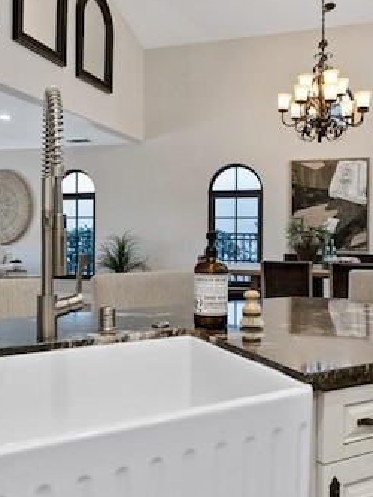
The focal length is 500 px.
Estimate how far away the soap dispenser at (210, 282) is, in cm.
144.1
